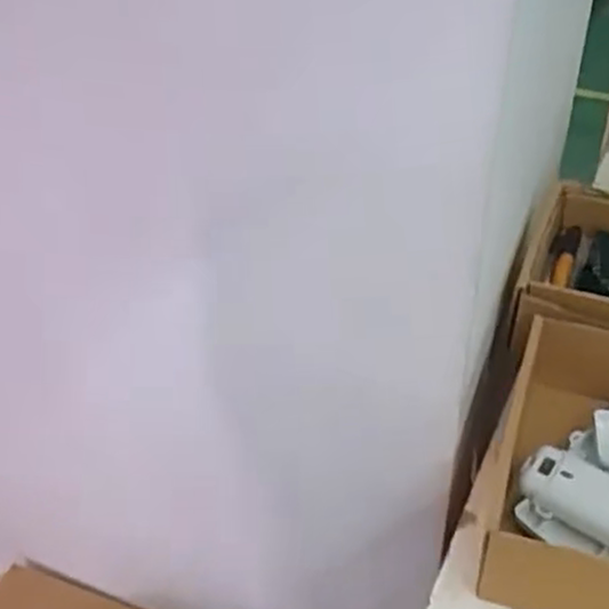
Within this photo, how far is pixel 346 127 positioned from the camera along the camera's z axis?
0.449 metres

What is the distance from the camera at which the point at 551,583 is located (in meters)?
0.453

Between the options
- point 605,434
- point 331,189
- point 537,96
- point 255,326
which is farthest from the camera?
point 537,96

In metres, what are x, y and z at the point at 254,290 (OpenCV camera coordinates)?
(-0.037, -0.011, 0.590)

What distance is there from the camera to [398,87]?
16.55 inches

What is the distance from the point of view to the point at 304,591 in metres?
0.736

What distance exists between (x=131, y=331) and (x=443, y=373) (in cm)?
27.3

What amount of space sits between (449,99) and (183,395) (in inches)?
15.05

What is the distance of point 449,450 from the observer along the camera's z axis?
58.4 centimetres

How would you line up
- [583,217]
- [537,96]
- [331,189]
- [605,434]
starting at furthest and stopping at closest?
[537,96] → [583,217] → [605,434] → [331,189]

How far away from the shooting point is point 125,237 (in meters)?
0.603

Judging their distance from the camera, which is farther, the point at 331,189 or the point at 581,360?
the point at 581,360

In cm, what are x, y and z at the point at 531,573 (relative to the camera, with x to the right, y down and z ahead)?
(12.8, 14.9, 45.1)

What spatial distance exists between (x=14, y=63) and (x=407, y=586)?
1.628 ft

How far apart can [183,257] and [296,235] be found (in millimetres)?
108

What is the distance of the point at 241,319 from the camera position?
615mm

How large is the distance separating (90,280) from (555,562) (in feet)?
1.349

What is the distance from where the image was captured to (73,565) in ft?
3.023

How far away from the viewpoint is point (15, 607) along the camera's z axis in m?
0.931

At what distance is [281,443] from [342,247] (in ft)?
0.719

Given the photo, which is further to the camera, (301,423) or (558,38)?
(558,38)

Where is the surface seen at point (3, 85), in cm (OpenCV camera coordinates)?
(-19.6, -14.4, 51.1)
